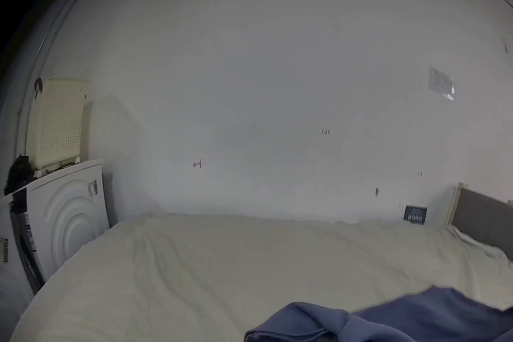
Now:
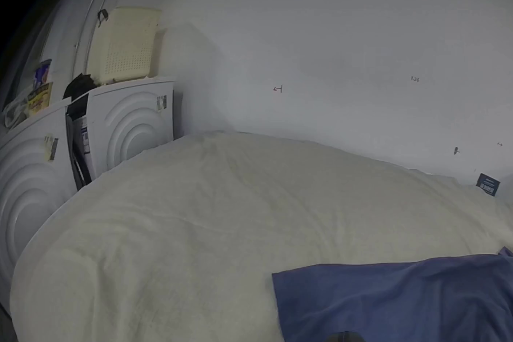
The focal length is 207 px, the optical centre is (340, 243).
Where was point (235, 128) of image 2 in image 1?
[163, 209]
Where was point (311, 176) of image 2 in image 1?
[232, 265]
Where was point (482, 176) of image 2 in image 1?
[408, 208]
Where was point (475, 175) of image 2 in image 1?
[400, 209]
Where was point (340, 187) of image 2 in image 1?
[259, 272]
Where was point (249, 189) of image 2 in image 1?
[177, 296]
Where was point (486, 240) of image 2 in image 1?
[411, 287]
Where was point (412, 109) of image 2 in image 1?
[326, 162]
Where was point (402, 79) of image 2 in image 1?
[312, 134]
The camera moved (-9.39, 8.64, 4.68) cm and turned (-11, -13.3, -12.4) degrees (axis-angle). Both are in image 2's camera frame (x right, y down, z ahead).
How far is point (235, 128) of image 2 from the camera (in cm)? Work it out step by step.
In image 1: (163, 209)
Lens distortion: too large to triangulate
Depth ≈ 93.3 cm
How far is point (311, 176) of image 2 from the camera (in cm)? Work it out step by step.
In image 1: (232, 265)
Lens distortion: too large to triangulate
Depth ≈ 55.4 cm
